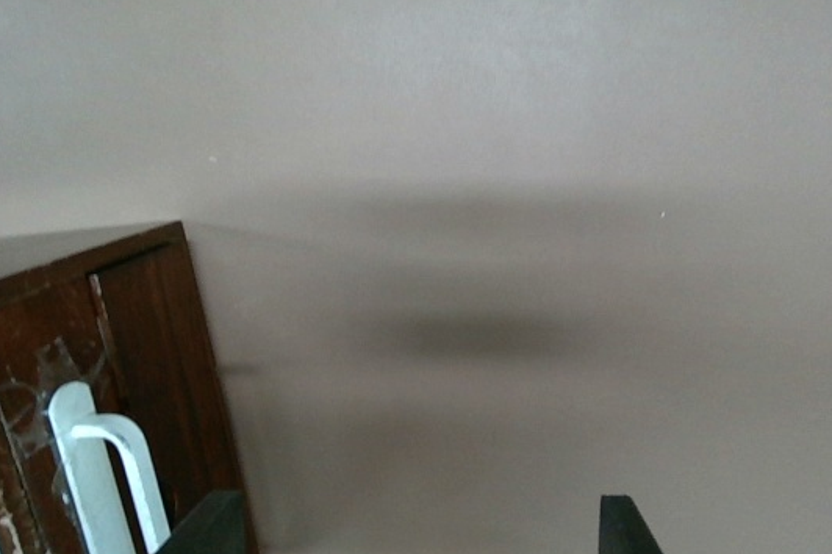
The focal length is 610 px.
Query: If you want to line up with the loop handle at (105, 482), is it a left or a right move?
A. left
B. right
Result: A. left
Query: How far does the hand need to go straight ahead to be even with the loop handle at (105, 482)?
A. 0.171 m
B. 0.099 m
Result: A. 0.171 m
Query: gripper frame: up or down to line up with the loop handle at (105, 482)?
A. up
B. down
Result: B. down
